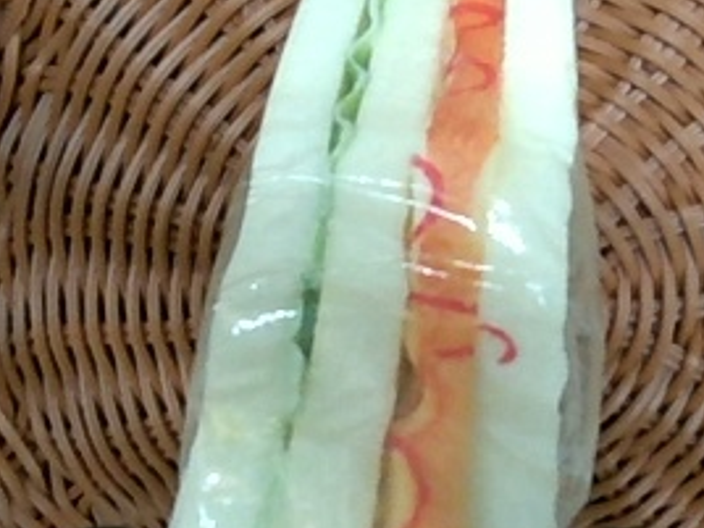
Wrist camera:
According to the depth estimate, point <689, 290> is 0.209 meters from the camera.
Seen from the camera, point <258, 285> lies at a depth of 0.149 meters.
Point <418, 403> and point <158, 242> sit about 0.105 meters from each other.
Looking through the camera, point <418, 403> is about 0.136 meters away.
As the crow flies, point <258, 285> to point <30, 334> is 0.106 meters.
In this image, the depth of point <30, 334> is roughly 0.236 meters.
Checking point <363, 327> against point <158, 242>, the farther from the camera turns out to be point <158, 242>.
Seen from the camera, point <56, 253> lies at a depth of 0.230 meters.
